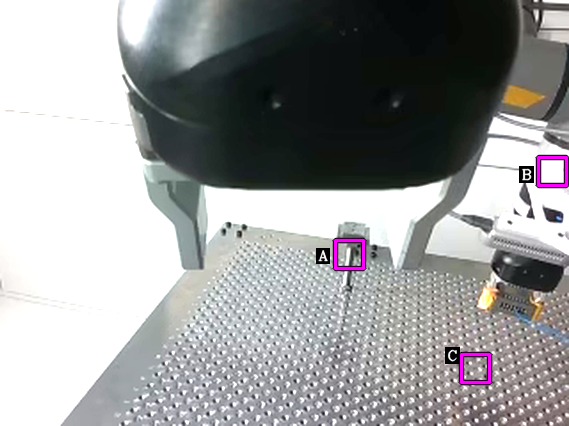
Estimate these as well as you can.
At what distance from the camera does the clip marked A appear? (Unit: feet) 2.6 feet
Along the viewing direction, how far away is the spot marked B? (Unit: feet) 1.8 feet
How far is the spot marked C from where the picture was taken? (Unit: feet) 2.2 feet
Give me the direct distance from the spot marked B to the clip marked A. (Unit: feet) 1.0 feet
